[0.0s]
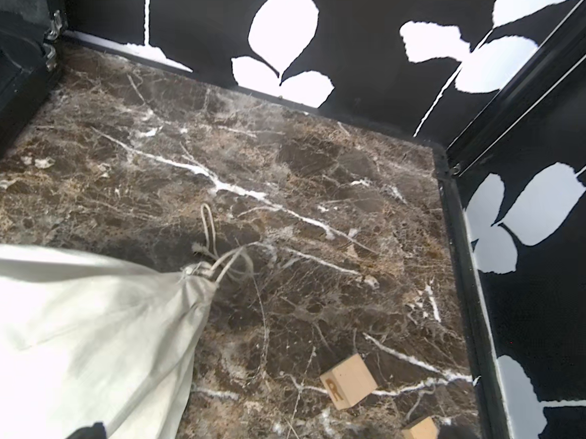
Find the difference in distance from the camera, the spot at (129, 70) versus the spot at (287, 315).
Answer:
3.7 inches
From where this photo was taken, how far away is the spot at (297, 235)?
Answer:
14.3 inches
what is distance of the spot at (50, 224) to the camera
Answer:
11.3 inches
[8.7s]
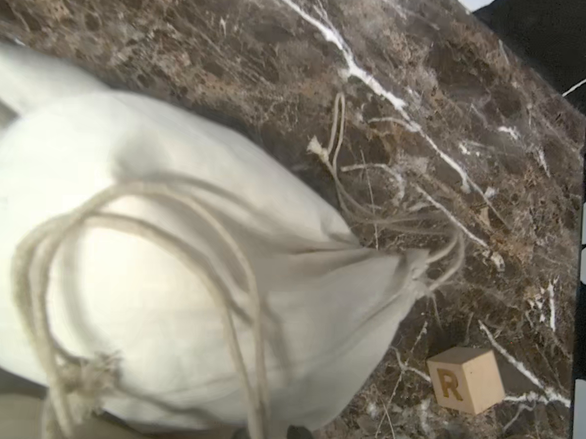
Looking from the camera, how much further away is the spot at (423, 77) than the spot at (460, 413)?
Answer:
2.7 inches
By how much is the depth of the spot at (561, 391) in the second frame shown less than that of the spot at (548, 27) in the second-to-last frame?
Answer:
5.0 inches
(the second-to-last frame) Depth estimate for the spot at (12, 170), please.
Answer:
11.9 inches
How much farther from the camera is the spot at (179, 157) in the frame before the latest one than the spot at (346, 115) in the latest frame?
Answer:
4.2 inches
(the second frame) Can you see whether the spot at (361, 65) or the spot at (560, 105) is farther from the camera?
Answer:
the spot at (560, 105)
